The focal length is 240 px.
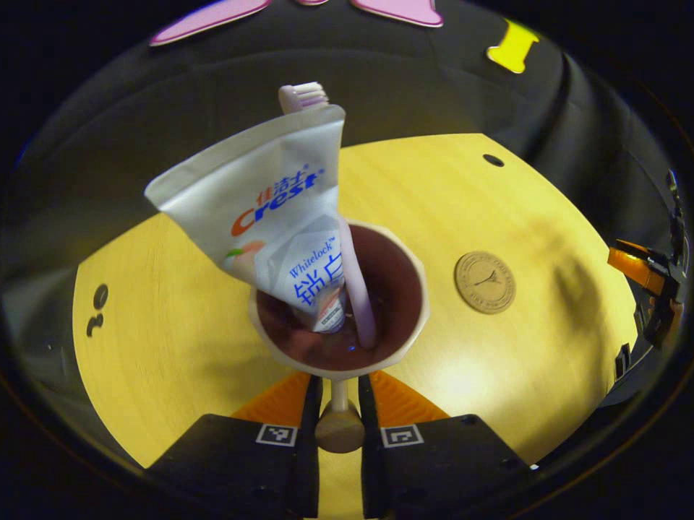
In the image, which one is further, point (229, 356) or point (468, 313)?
point (468, 313)

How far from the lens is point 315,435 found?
2.51 inches

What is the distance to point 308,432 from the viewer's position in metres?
0.063

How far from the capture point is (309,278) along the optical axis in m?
0.075

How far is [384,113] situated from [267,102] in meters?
0.205

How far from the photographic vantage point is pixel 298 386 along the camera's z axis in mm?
104

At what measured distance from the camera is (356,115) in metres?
0.311

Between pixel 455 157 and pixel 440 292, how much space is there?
0.349m

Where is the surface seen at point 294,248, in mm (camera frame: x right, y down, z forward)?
(-15, -4, 67)

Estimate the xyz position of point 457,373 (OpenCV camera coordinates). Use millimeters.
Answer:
(115, 131, 192)

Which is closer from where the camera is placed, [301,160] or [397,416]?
[301,160]

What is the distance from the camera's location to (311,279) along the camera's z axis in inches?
3.01

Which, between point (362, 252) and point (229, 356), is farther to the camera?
point (229, 356)

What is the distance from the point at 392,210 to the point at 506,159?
42.9 centimetres

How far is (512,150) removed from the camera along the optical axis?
21.93 inches

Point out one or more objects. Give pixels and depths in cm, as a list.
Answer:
- round cork coaster (485, 282): 25.0 cm
- white toothpaste tube (271, 209): 5.5 cm
- beige cup (411, 318): 9.1 cm
- pale pink toothbrush (303, 94): 5.4 cm

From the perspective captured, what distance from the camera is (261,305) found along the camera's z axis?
8.7 cm
